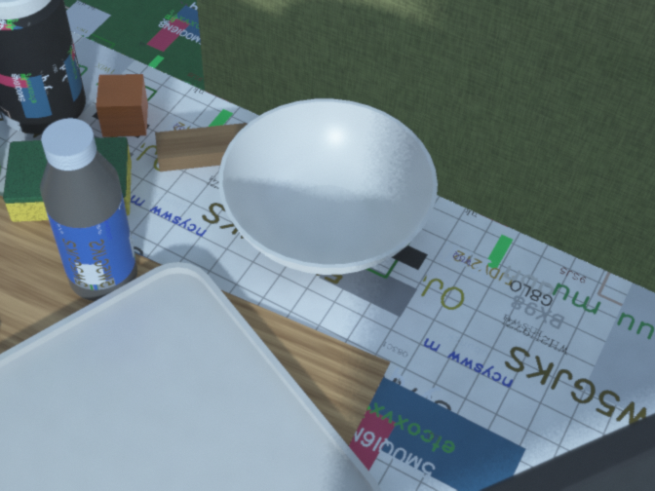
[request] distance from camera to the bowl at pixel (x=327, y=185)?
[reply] 76.6 centimetres
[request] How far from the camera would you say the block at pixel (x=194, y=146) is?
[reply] 77.0 centimetres
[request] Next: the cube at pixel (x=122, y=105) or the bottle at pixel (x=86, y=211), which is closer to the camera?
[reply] The bottle
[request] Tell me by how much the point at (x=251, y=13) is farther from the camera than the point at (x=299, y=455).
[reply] 42.9 centimetres
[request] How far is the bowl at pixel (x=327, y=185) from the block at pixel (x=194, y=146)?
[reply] 10.7 centimetres
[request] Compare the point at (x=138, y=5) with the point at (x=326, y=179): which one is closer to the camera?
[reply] The point at (x=326, y=179)
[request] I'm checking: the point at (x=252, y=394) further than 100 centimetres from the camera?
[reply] No
